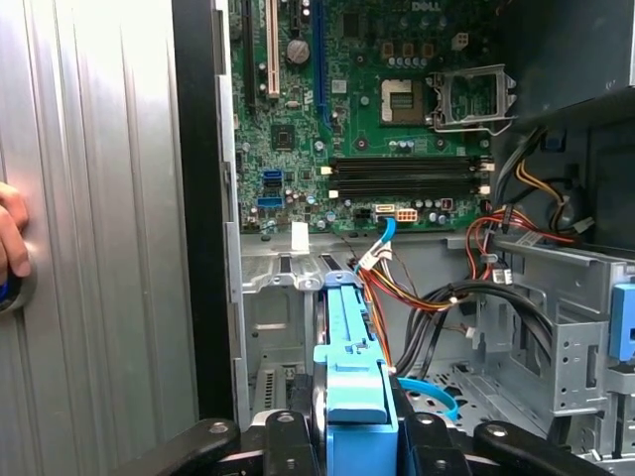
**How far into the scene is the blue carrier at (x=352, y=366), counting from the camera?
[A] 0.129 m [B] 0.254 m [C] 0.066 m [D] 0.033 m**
A

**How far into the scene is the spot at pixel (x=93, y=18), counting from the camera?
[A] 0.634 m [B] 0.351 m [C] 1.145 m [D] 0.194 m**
B

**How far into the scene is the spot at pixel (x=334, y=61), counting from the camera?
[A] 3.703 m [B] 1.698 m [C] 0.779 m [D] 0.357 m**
D

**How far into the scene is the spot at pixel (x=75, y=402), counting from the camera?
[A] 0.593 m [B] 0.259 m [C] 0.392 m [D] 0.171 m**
C

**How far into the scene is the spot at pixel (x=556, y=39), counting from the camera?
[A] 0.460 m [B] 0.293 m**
B

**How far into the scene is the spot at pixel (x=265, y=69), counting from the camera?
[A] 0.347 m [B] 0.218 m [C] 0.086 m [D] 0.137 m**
A

